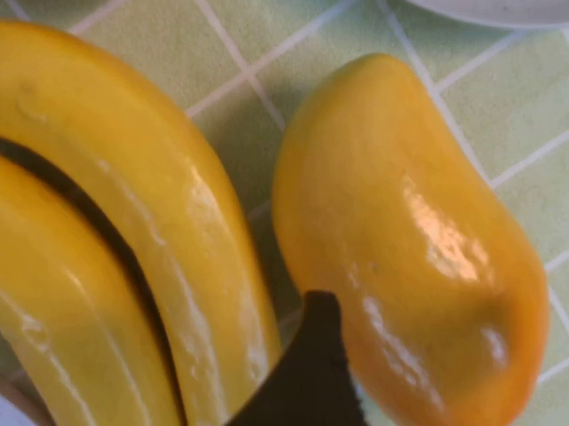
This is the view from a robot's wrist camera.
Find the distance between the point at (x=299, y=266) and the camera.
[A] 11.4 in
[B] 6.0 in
B
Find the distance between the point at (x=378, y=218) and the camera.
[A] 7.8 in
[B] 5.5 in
B
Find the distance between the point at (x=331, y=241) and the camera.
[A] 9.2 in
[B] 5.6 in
B
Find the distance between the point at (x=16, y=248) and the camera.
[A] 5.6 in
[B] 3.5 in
A
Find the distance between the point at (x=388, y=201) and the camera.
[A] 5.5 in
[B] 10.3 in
A
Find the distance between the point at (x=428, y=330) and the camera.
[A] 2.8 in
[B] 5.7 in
B
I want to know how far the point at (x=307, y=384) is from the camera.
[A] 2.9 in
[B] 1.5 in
A
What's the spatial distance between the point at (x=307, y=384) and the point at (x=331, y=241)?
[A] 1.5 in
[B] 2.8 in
B
